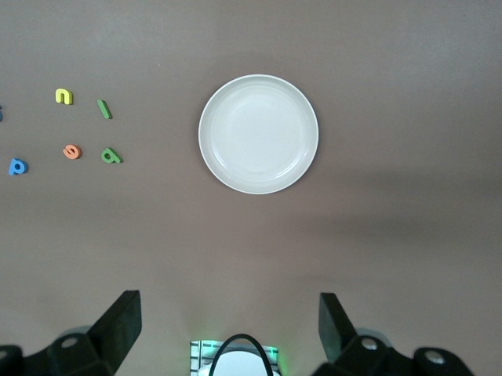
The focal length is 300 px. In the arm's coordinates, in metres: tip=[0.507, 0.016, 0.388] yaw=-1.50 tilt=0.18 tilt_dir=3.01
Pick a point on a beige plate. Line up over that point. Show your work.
Beige plate: pixel (258, 132)
Spot straight below the gripper: (252, 160)
Error right in the image ≈ 0.011 m
Error up in the image ≈ 0.048 m
Image right, in the arm's axes = (cos(yaw), sin(yaw)) = (cos(-1.50), sin(-1.50)) = (0.071, -0.997)
Image up, in the arm's axes = (-sin(yaw), cos(yaw)) = (0.997, 0.071)
Move = error right × image right + error up × image up = 0.011 × (0.071, -0.997) + 0.048 × (0.997, 0.071) = (0.049, -0.008) m
New position = tip + move = (0.507, 0.016) + (0.049, -0.008) = (0.556, 0.008) m
Distance to move = √(0.049² + (-0.008)²) = 0.050 m
Lined up before moving (within 0.02 m)? 0.050 ≥ 0.02, so no
